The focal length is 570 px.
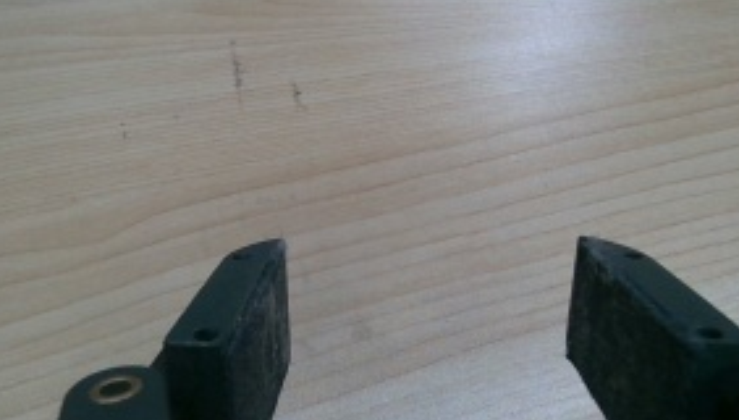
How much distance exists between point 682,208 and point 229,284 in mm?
160

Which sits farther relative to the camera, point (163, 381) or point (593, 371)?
point (593, 371)

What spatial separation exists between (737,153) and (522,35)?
94 mm

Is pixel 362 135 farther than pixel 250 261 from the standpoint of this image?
Yes

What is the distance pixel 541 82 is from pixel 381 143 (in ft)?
0.23

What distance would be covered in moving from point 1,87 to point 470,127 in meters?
0.18

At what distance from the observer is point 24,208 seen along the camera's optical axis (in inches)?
7.14

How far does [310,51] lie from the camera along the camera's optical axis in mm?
233

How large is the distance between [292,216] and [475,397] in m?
0.08

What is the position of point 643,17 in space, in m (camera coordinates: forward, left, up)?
(0.252, -0.119, 0.084)

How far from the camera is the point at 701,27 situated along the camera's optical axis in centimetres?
24.8

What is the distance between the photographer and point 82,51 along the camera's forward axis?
0.23 metres

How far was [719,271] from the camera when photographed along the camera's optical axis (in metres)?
0.17

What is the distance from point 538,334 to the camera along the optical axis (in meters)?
0.16

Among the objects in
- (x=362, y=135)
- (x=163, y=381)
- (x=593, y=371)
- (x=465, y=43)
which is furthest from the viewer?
(x=465, y=43)

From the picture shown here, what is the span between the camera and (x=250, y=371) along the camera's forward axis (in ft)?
0.26

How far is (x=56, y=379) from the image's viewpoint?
5.76 inches

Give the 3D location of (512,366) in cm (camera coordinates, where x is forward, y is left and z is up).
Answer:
(15.1, -3.9, -4.2)

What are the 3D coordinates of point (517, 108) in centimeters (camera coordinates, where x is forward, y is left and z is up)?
(21.4, -5.5, 3.7)

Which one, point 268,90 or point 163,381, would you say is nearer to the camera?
point 163,381

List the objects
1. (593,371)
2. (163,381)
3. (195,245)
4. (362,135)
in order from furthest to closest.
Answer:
(362,135), (195,245), (593,371), (163,381)

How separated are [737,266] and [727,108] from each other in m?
0.07

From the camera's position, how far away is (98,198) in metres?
0.18
